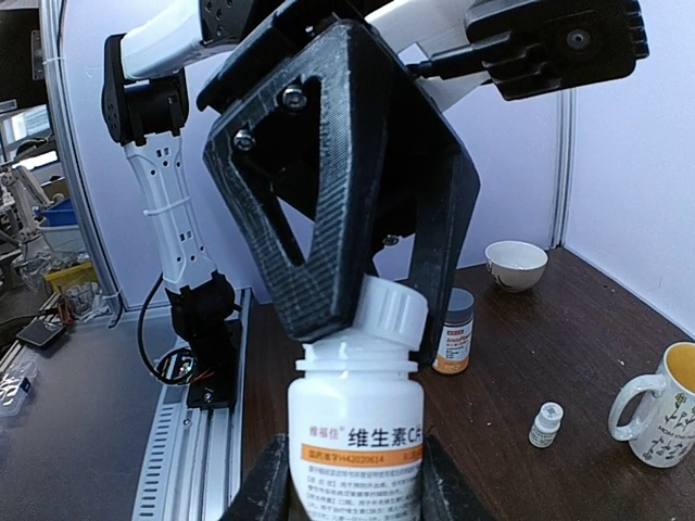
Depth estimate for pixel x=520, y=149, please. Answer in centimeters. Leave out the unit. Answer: 72.2
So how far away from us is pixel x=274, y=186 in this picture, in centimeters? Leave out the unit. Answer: 11.7
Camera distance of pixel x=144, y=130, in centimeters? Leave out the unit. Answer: 35.3
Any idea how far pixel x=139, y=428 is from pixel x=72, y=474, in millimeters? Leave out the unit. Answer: 121
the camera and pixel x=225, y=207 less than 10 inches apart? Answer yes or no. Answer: No.
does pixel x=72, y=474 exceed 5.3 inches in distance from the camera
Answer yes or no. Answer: Yes.
